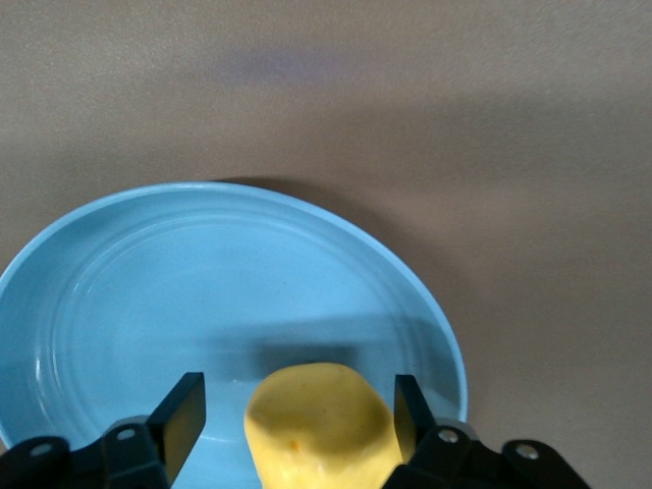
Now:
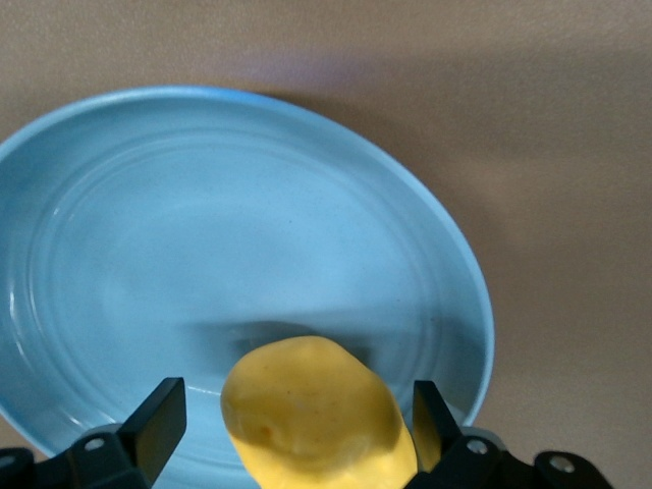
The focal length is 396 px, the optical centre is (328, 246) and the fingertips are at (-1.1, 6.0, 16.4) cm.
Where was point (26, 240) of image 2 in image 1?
[51, 312]
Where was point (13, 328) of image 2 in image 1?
[37, 389]
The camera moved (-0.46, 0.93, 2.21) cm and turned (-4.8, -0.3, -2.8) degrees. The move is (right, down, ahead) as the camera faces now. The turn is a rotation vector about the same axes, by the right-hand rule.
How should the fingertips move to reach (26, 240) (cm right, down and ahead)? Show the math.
Match in image 1: (51, 312)
Lens distortion: small
With the camera's turn undone = (51, 312) rotated by (4.8, 0.3, 2.8) degrees = (54, 265)
Shift in x = 54 − 26 = 28 px
Pixels from centre = 54 − 328 = -274 px
Depth = (focal length × move right − pixels from centre × move ahead) ÷ shift = (396 × (-0.46) − (-274) × 2.21) ÷ 28 = (-182.16 − (-605.54)) ÷ 28 = 423.38 ÷ 28 = 15.1 cm
Right of the camera ≈ -11.7 cm
Down from the camera ≈ -0.2 cm
Offset = (right, down, depth) − fingertips = (-11.7, -0.2, 15.1) − (-1.1, 6.0, 16.4) = (-10.6, -6.2, -1.3) cm
Between the fingers? no
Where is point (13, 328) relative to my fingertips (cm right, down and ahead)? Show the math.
Match in image 1: (37, 389)
Lens distortion: small
With the camera's turn undone = (37, 389) rotated by (4.8, 0.3, 2.8) degrees = (42, 338)
Shift in x = 42 − 13 = 29 px
Pixels from centre = 42 − 328 = -286 px
Depth = (focal length × move right − pixels from centre × move ahead) ÷ shift = (396 × (-0.46) − (-286) × 2.21) ÷ 29 = (-182.16 − (-632.06)) ÷ 29 = 449.9 ÷ 29 = 15.5 cm
Right of the camera ≈ -12.5 cm
Down from the camera ≈ 3.3 cm
Offset = (right, down, depth) − fingertips = (-12.5, 3.3, 15.5) − (-1.1, 6.0, 16.4) = (-11.4, -2.7, -0.9) cm
Between the fingers? no
